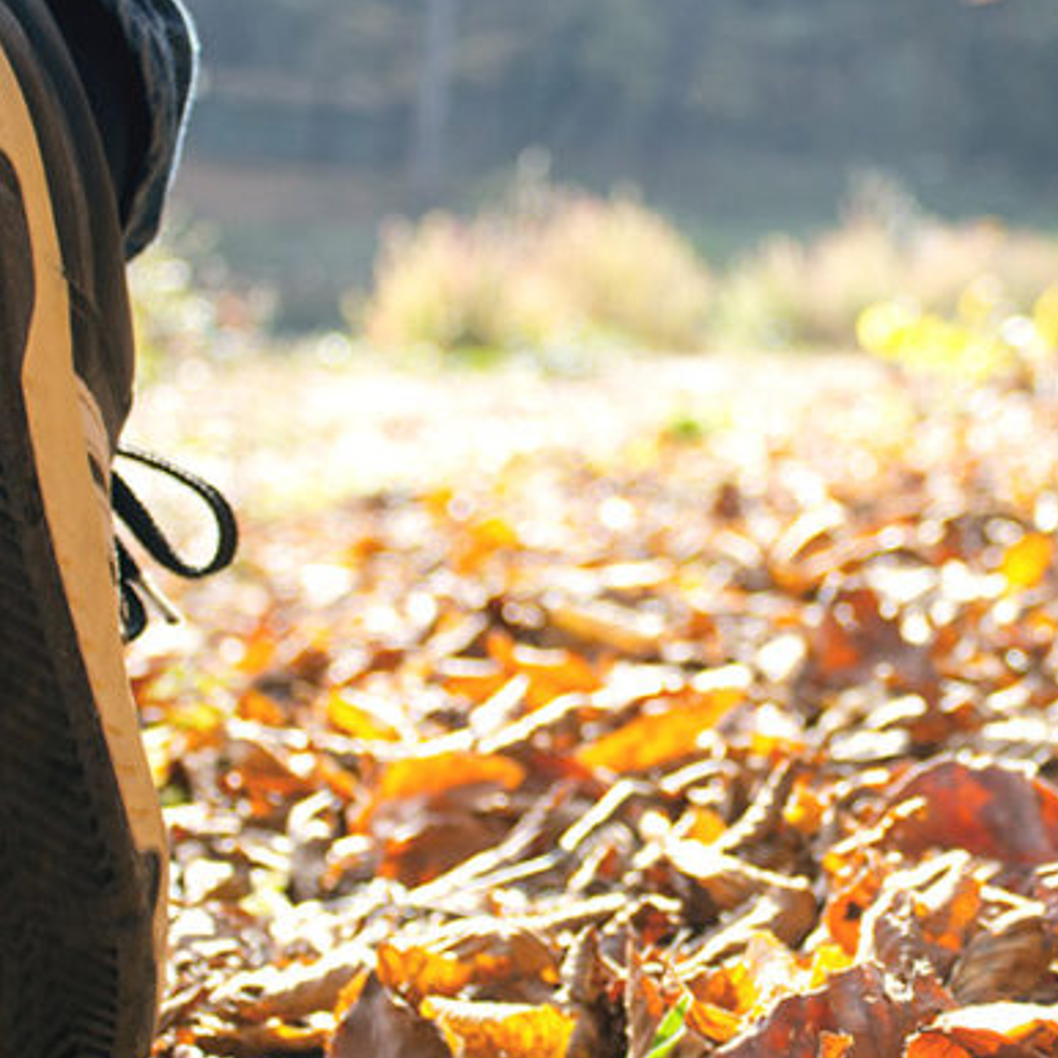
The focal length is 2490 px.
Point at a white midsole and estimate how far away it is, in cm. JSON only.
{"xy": [42, 363], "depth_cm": 55.5}
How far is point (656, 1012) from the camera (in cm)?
59.1
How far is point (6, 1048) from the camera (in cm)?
53.5
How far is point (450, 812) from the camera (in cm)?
77.1
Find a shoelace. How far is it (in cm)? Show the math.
Location: (160, 544)
Opposite edges: (132, 637), (174, 464)
Span in the image = sqrt((174 - 132)**2 + (637 - 464)**2) = 178 px
True span ~ 4.8 cm
Distance from the camera = focal length * true span / span in the image = 2490 * 4.8 / 178 = 67.1 cm
